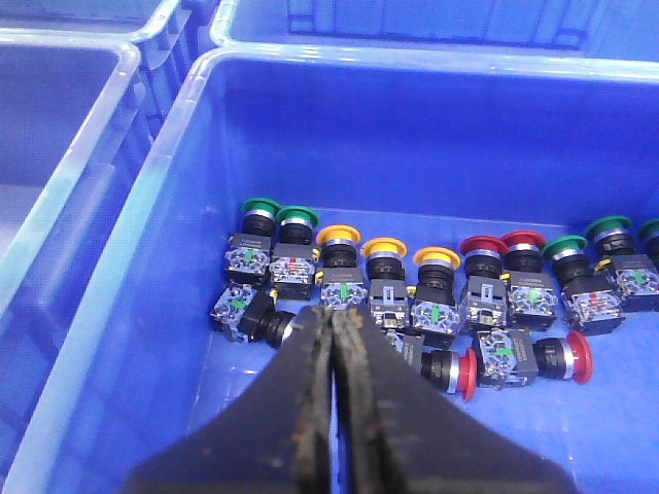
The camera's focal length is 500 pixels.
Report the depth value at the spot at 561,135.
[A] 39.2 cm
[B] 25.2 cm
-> A
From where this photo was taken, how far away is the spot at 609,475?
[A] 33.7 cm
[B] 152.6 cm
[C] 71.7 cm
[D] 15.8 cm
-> A
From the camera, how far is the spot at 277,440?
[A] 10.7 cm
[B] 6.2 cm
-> B
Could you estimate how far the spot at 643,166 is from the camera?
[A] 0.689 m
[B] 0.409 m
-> B
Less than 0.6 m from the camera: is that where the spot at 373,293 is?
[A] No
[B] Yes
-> B
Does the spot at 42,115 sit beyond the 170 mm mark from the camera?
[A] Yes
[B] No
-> A
